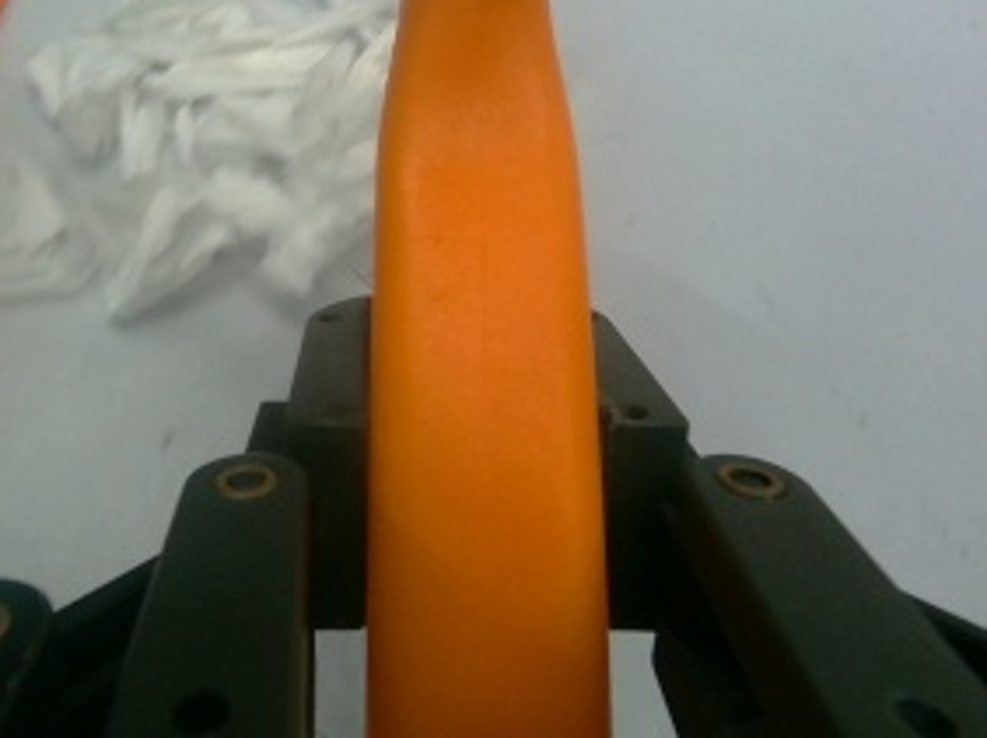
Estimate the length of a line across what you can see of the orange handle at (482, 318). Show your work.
True size ~ 2.3 cm
Opposite edges: (372, 318), (589, 318)
Apparent size = 589 - 372 = 217 px
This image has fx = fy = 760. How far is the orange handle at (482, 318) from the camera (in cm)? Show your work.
Depth = focal length * true size / apparent size = 760 * 2.3 / 217 = 8.1 cm
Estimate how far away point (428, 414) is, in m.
0.076
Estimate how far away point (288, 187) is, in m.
0.211
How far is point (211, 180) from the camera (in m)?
0.209
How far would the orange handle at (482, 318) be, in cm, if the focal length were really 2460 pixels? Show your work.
Depth = focal length * true size / apparent size = 2460 * 2.3 / 217 = 26.1 cm
